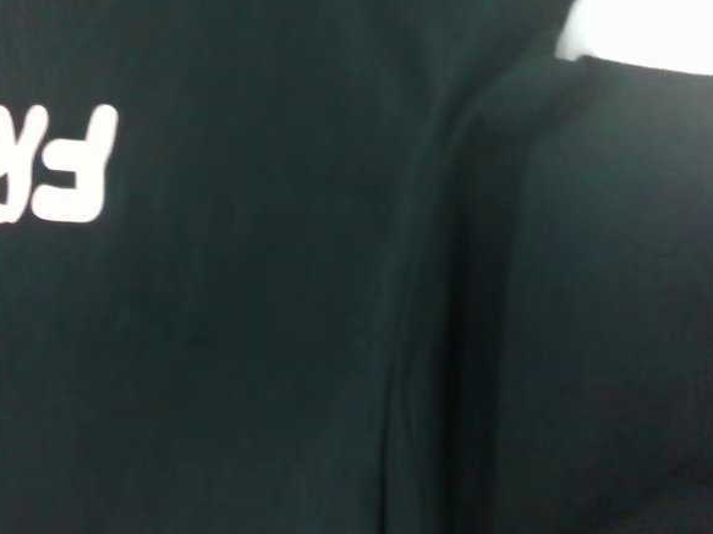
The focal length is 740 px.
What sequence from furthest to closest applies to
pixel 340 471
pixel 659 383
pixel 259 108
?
pixel 259 108 → pixel 340 471 → pixel 659 383

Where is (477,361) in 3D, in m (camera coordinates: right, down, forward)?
(0.035, 0.027, 0.214)

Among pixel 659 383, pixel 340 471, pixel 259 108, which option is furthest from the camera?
pixel 259 108

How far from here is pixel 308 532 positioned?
0.224 metres

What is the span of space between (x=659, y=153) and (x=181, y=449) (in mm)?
174

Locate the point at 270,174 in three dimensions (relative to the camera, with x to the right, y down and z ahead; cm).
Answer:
(-2.9, -3.2, 25.3)

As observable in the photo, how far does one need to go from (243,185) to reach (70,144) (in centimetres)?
8.4

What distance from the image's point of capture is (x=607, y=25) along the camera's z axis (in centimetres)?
21.7

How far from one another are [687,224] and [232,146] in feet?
0.489

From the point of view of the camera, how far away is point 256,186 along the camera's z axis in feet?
0.836

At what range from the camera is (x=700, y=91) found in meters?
0.202

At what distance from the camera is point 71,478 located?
0.265 m

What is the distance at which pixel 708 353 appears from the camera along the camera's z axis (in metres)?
0.191

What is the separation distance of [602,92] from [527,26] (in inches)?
1.12

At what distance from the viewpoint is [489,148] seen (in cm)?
21.2

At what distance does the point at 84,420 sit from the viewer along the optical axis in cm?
26.7

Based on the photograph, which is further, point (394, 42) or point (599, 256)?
point (394, 42)

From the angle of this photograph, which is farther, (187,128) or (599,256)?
(187,128)

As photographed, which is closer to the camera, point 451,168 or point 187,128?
point 451,168

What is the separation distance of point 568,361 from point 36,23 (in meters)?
0.254

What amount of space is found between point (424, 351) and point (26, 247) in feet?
0.569

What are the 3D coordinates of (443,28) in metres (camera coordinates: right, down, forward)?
(0.027, -0.076, 0.236)

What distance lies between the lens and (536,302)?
0.690ft
